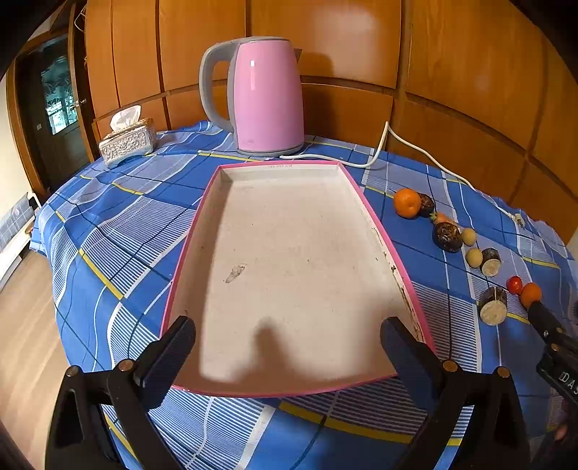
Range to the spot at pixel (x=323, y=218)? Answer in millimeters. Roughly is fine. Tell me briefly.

That's 261 millimeters.

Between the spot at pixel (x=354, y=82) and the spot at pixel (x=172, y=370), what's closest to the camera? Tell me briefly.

Pretty sure it's the spot at pixel (x=172, y=370).

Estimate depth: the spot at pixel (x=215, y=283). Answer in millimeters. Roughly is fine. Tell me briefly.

It's roughly 196 millimeters from the lens.

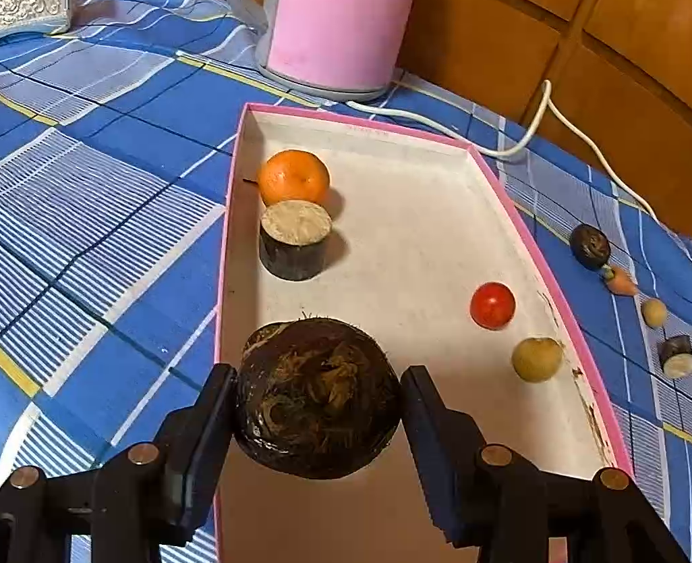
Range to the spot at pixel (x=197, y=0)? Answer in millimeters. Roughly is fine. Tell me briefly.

That's 505 millimeters.

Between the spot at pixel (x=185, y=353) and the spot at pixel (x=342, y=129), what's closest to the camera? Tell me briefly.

Pretty sure it's the spot at pixel (x=185, y=353).

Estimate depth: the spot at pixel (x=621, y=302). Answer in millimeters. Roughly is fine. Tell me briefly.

It's roughly 312 millimeters from the lens.

